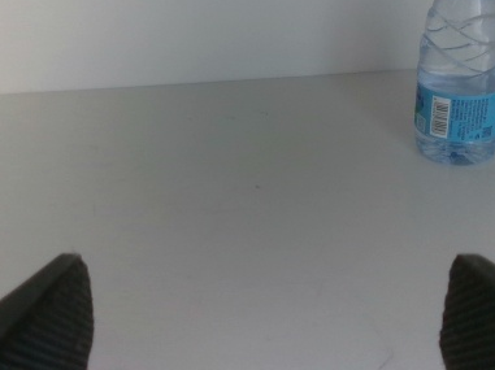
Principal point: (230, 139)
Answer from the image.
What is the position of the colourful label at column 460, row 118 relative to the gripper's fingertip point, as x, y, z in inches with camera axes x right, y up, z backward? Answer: (6.2, 1.8, -11.9)
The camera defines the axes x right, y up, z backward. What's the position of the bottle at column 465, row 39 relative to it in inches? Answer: (6.3, 2.7, -15.9)
